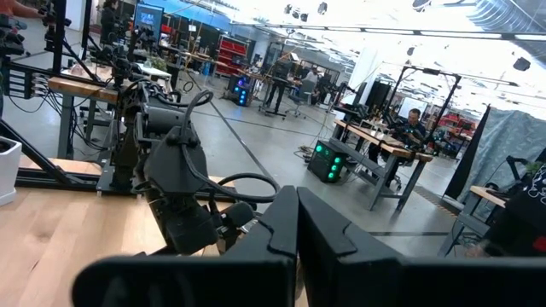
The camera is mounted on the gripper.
the spot at (181, 178) camera depth (metres): 0.30
farther of the spot at (346, 185) and the spot at (227, 89): spot at (227, 89)
the spot at (385, 239) range from camera (metres): 2.92
measured depth of the spot at (343, 150) (metres): 3.58
lens-to-spot at (512, 74) distance (metres): 4.40
camera-to-spot at (365, 95) distance (metres): 3.55
